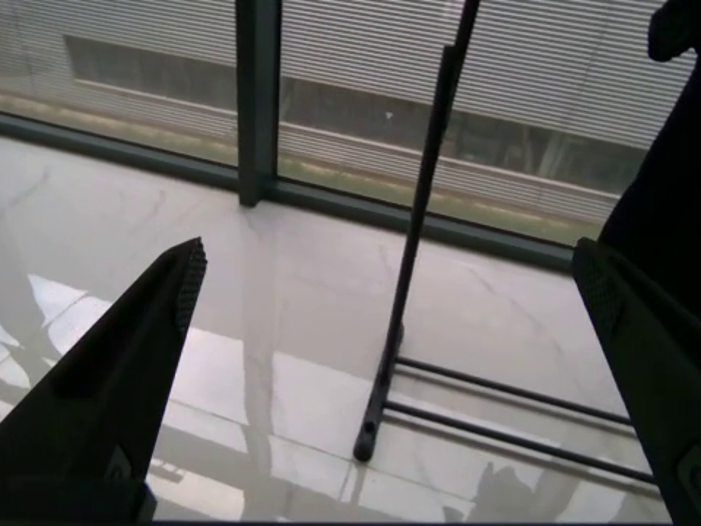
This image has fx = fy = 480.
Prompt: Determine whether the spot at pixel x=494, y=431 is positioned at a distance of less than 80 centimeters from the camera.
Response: no

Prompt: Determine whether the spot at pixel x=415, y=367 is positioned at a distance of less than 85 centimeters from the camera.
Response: no

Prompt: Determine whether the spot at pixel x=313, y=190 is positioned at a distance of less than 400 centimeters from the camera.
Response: yes

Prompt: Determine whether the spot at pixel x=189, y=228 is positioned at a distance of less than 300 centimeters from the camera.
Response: yes

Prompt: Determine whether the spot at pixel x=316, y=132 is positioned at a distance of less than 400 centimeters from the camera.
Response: yes

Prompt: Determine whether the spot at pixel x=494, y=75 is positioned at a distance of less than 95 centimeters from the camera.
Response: no

